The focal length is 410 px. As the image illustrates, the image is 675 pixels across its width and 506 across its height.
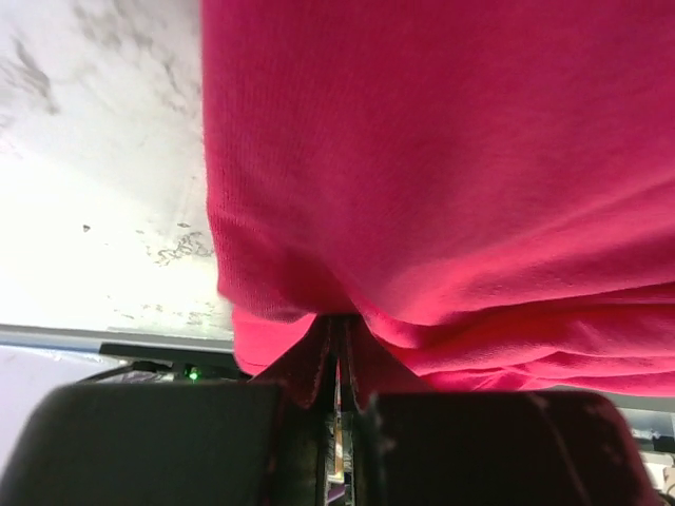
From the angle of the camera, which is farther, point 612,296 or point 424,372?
point 424,372

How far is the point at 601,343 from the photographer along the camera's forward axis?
0.10 m

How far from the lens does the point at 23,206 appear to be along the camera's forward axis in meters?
0.10

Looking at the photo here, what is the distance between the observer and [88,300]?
0.21m

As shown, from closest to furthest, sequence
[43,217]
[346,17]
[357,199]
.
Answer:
[346,17] < [357,199] < [43,217]

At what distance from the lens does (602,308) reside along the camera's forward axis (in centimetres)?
9.6

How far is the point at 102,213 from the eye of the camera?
0.10 metres

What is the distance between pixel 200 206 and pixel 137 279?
8.4 centimetres

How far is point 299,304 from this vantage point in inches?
4.28

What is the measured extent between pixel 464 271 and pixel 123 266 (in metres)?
0.12

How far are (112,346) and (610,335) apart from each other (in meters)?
0.38

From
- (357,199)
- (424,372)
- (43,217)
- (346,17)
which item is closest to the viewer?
(346,17)

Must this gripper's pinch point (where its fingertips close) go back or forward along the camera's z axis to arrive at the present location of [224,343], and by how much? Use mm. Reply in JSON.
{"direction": "forward", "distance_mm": 142}

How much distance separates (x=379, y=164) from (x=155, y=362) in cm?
35.8

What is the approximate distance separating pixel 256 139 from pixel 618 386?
168mm

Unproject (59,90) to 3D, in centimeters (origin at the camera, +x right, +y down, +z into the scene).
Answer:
(-4.2, -2.5, 6.1)

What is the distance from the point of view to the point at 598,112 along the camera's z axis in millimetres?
51

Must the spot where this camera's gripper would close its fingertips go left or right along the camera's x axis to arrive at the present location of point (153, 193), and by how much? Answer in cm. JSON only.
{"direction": "left", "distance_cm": 4.0}

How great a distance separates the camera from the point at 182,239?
4.43 inches

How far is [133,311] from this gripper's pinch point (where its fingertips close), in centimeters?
13.3

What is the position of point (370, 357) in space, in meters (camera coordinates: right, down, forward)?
(0.006, 0.023, 0.091)

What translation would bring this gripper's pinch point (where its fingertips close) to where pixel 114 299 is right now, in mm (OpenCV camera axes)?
(-108, 3, 47)

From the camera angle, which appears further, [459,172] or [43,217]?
[43,217]

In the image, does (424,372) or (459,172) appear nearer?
(459,172)

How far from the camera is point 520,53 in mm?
46

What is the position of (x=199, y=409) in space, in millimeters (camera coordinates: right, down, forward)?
(-11, 12, 32)
